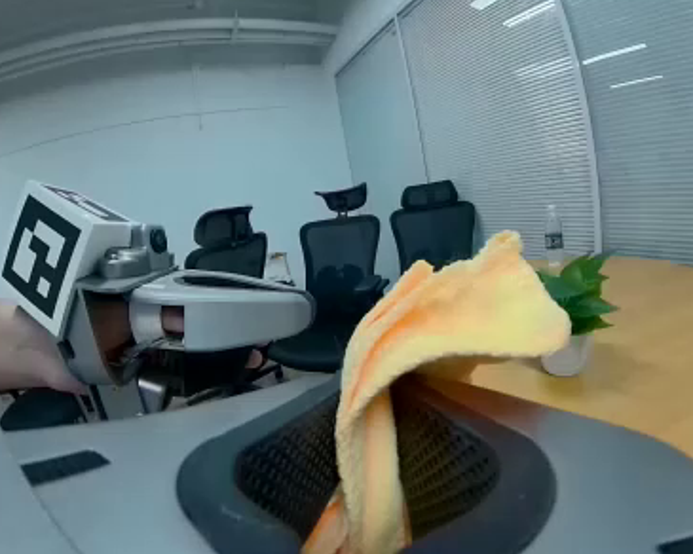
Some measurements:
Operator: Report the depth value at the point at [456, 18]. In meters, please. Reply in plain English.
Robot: Looks like 1.16 m.
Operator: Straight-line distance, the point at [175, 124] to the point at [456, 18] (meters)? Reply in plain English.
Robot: About 2.46 m apart.
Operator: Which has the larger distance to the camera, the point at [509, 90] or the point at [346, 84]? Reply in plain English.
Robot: The point at [346, 84] is further.
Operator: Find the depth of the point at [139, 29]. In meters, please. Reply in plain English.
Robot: The depth is 1.43 m.
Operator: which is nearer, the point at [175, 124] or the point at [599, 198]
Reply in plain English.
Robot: That would be the point at [599, 198].
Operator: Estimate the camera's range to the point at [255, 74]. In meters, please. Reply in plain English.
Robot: About 2.37 m from the camera.
